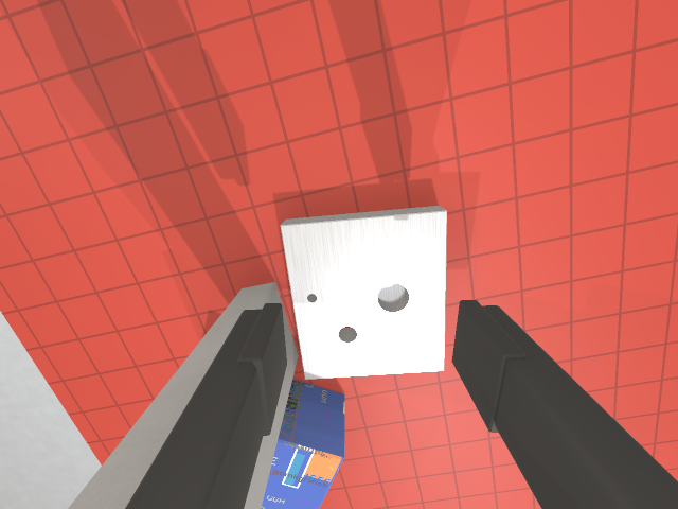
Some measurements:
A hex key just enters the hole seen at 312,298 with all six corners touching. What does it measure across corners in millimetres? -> around 5 mm
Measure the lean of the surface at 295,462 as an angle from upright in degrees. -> around 90°
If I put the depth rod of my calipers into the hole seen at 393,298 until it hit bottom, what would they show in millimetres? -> around 10 mm
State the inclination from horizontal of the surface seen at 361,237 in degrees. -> around 0°
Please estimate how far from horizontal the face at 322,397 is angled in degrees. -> around 90°
